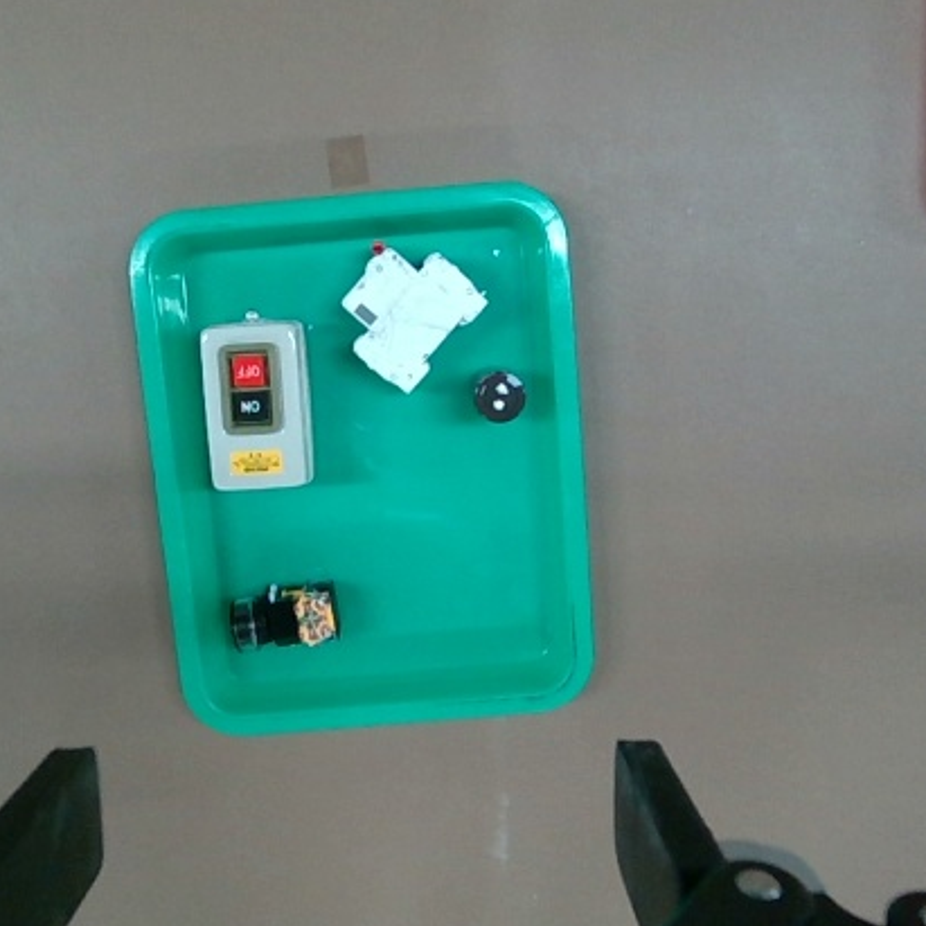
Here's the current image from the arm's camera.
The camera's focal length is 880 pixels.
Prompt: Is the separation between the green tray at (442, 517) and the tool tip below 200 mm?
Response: no

